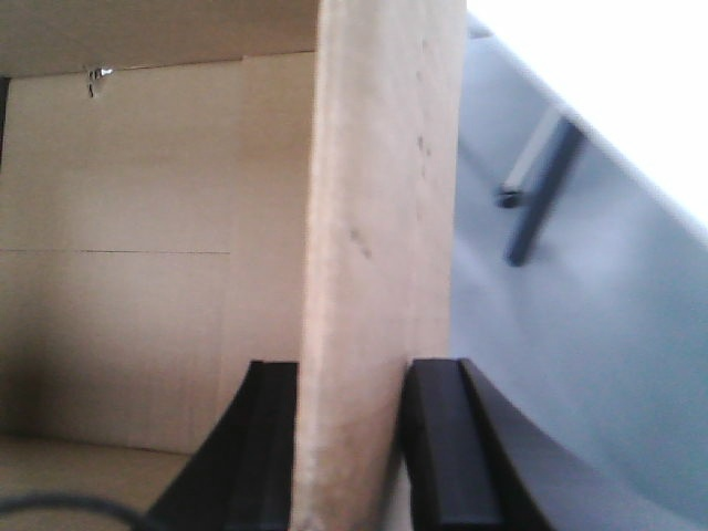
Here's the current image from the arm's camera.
### Which object has the greater depth, the box at [382, 199] or the surface at [144, 18]?
That's the surface at [144, 18].

### Seen from the camera, which is farther off, the surface at [151, 236] or the surface at [491, 444]?
The surface at [151, 236].

### Pick the nearer of the surface at [263, 467] and the surface at [146, 280].
The surface at [263, 467], I think.

### How far from the camera would you say the surface at [187, 137] is, in metres? Roughly is fine.
The depth is 0.36 metres.

### From this vantage point, how far off is the surface at [289, 294], in metres? Roughly is fine.
0.36 metres from the camera.

